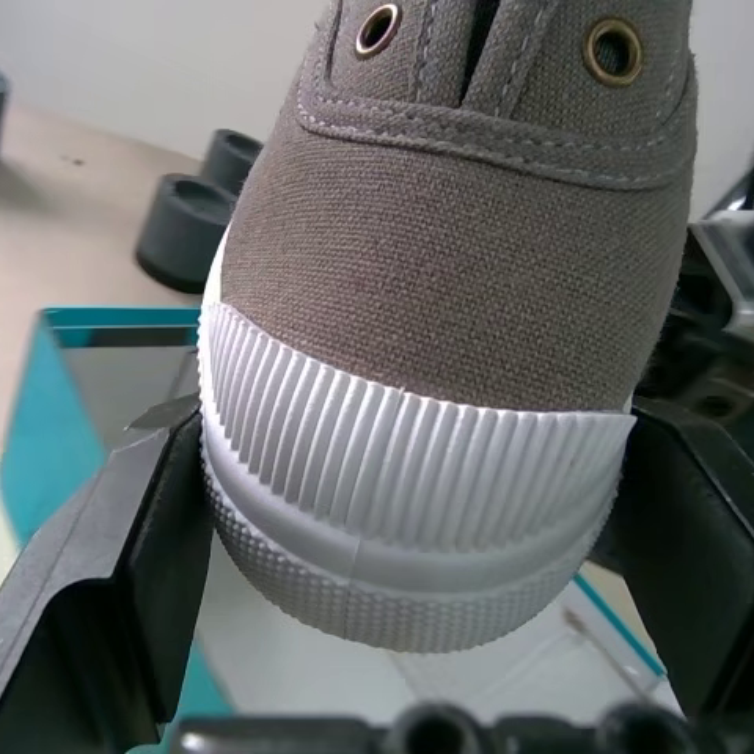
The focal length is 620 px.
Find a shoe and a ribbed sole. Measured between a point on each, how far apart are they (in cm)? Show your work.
Shoe: at (443, 274), depth ≈ 6.5 cm
Ribbed sole: at (406, 522), depth ≈ 6.4 cm
Difference in the image plane ≈ 2.6 cm
Depth difference = 6.5 − 6.4 = 0.1 cm
Distance = √(difference in the image plane² + depth difference²) = √(2.6² + 0.1²) = 2.6 cm
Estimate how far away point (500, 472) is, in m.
0.063
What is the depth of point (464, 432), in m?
0.062
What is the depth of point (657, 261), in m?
0.073
